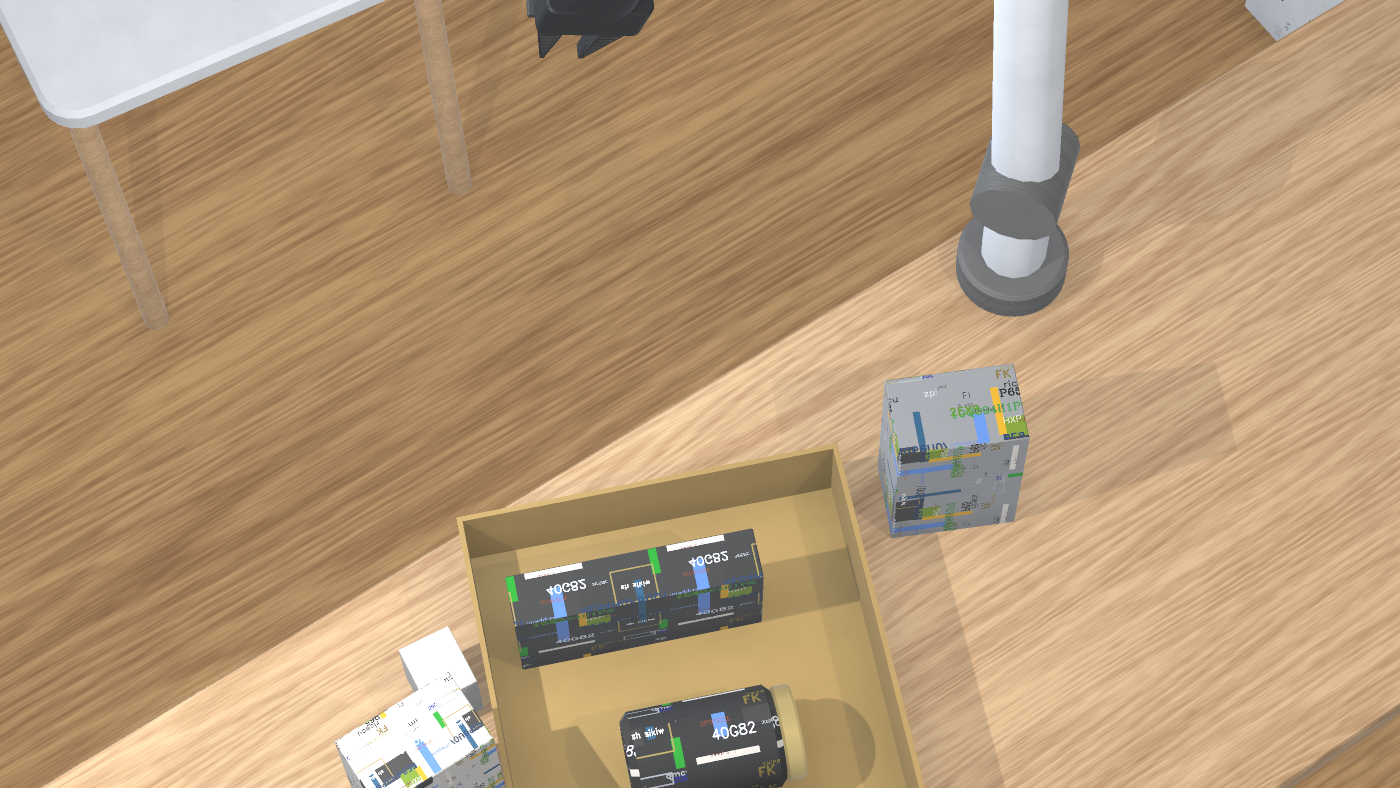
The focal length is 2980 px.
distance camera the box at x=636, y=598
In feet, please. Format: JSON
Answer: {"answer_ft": 7.3}
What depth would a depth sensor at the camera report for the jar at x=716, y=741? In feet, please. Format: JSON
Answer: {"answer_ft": 7.2}
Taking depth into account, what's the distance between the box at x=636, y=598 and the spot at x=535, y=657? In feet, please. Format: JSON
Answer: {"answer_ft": 0.4}
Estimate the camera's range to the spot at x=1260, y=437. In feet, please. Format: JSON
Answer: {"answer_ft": 7.8}
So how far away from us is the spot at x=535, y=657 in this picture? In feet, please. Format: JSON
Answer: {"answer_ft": 7.5}
